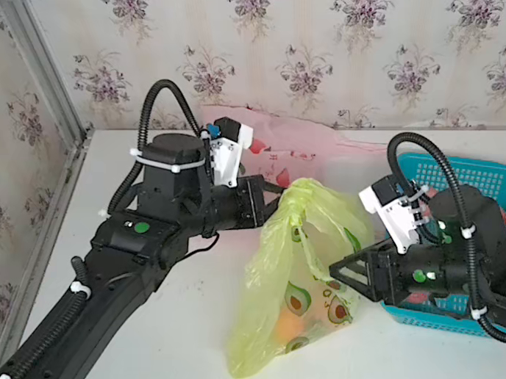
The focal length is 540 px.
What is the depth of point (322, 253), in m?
0.802
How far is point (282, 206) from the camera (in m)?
0.723
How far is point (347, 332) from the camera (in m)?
0.904
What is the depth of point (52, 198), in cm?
115.2
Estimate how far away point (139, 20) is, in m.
1.049
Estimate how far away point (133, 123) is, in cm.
123.1
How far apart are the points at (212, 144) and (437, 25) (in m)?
0.599
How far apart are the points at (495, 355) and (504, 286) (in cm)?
41.7
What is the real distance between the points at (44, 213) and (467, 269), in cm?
93.1
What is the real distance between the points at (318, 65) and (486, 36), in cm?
34.9
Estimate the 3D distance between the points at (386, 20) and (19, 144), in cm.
75.8
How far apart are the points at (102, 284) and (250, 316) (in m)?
0.298
